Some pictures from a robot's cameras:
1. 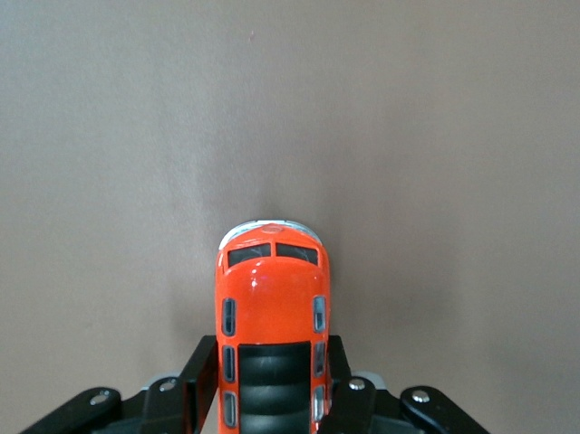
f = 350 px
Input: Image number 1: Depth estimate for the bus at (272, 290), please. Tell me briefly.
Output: Approximately 13.3 cm.
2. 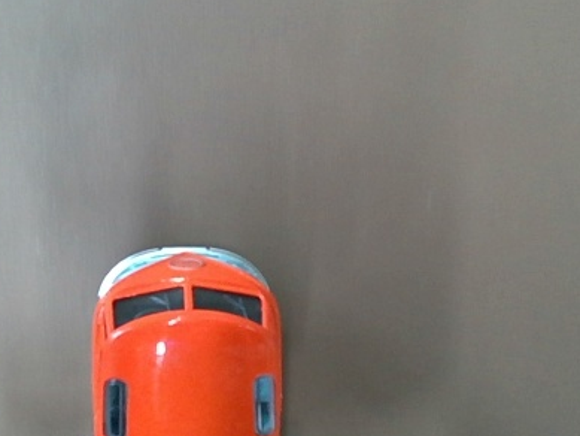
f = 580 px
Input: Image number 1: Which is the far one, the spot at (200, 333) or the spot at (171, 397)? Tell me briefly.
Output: My answer is the spot at (200, 333).
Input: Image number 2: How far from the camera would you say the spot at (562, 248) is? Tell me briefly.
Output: Estimated at 19.5 cm.
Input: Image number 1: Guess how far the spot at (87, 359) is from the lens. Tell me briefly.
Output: Approximately 17.9 cm.
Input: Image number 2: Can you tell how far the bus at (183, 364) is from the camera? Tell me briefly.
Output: 12.8 cm.
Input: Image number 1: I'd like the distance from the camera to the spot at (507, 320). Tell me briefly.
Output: The camera is 19.2 cm from the spot at (507, 320).
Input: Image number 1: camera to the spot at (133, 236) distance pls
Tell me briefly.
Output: Somewhere near 17.7 cm.
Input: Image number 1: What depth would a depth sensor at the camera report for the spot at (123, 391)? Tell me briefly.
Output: It's roughly 18.1 cm from the lens.
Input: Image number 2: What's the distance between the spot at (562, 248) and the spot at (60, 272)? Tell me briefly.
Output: Just about 15.7 cm.
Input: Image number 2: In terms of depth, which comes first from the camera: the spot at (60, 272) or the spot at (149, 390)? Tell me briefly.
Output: The spot at (149, 390).
